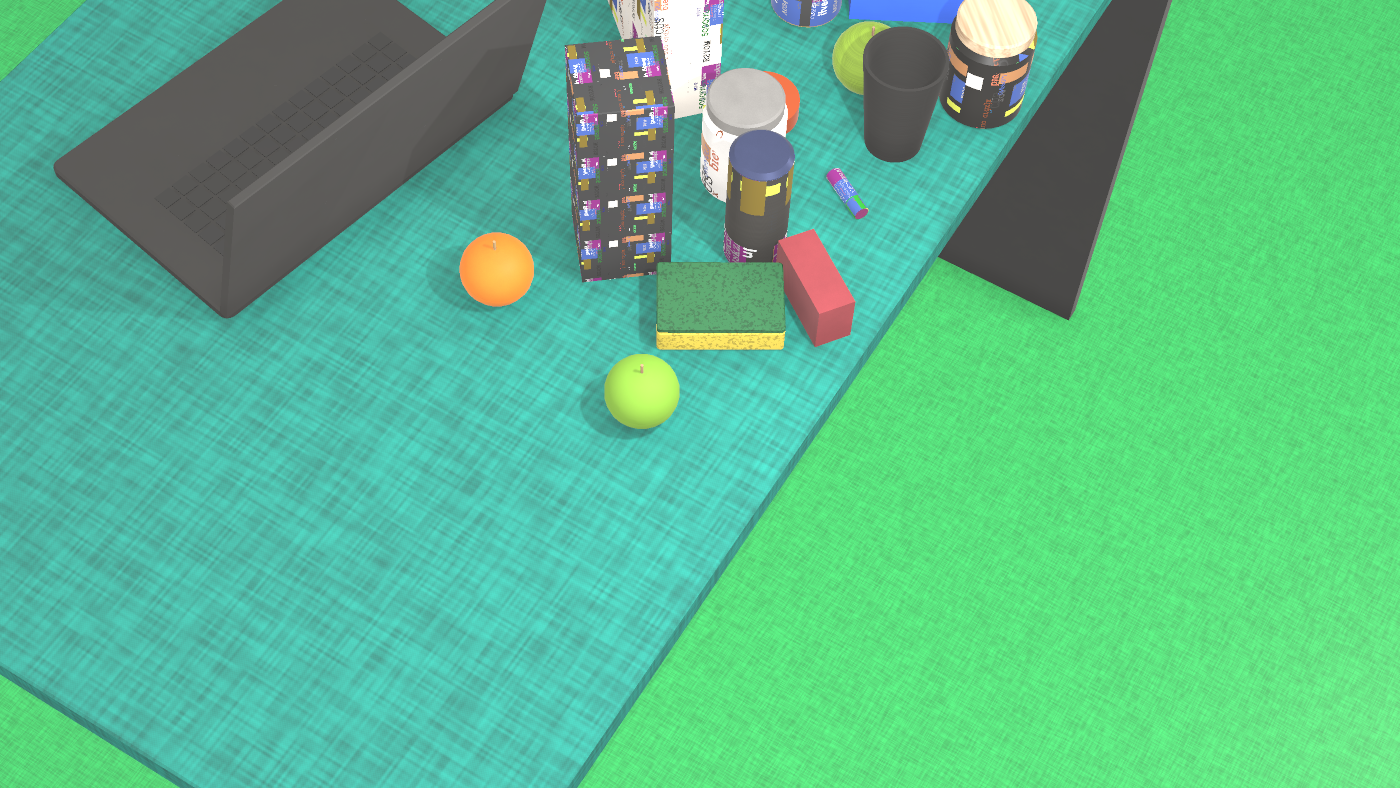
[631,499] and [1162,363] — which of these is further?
[1162,363]

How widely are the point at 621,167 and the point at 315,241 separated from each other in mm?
287

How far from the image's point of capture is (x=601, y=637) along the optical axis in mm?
1569

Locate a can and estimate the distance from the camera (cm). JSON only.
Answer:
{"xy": [757, 196], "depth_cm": 166.3}

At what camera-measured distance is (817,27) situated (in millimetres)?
1910

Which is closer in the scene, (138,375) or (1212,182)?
(138,375)

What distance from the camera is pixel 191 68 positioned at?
184.8 centimetres

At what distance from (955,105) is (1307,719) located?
3.279ft

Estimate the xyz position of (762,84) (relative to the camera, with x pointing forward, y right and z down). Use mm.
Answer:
(1730, 52, -259)

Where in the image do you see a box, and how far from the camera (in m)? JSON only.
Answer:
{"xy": [620, 156], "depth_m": 1.613}

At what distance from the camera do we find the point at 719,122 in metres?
1.713

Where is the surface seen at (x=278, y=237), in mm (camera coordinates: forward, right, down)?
(1649, -337, -125)

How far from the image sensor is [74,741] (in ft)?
7.780

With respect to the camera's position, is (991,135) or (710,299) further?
(991,135)

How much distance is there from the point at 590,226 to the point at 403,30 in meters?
0.330

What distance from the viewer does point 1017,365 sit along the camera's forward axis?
8.812 feet

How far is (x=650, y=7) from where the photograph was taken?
173.3cm

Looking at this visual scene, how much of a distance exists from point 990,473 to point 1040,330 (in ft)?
0.769

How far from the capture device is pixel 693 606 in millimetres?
1596
